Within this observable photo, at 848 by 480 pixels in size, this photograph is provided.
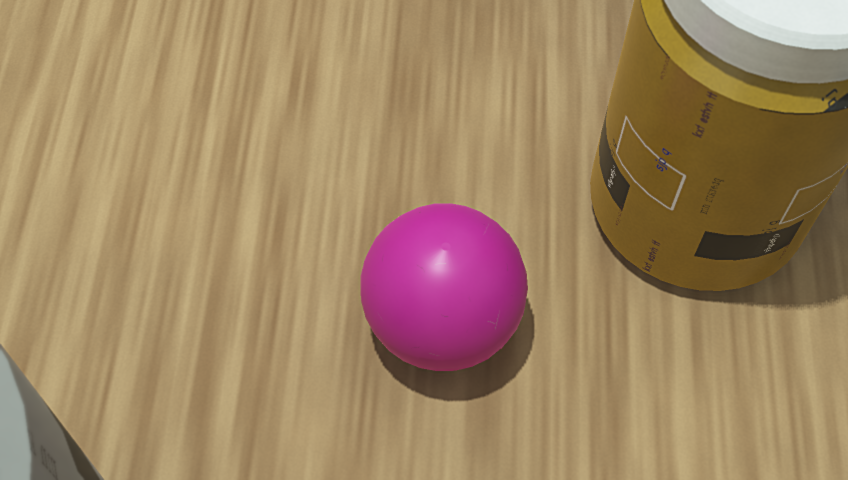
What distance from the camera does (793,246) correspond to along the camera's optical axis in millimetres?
306

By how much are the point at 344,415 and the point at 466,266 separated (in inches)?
2.22

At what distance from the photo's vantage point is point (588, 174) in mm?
339

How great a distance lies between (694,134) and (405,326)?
8.1cm

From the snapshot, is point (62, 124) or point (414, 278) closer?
point (414, 278)

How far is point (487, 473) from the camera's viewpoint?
29.5 centimetres

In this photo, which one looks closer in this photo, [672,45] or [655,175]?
[672,45]

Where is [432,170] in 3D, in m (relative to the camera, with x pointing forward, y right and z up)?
(0.339, 0.002, 0.020)

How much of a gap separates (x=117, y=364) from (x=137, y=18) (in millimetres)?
118

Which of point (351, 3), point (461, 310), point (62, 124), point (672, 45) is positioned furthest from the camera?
point (351, 3)

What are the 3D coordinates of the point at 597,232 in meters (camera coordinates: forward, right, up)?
(0.329, 0.049, 0.002)

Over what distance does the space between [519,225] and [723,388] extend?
7.2 cm

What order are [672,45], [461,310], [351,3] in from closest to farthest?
[672,45] < [461,310] < [351,3]

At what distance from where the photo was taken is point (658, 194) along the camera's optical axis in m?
0.28

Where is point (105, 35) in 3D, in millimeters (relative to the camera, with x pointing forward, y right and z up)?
(362, -100, 64)

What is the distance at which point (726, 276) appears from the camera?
306mm

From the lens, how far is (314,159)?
340 mm

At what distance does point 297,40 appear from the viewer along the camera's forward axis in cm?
36.2

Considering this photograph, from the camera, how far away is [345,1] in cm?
37.0

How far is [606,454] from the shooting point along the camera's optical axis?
297 mm

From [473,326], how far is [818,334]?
0.10 metres

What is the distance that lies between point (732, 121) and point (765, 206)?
0.04 m
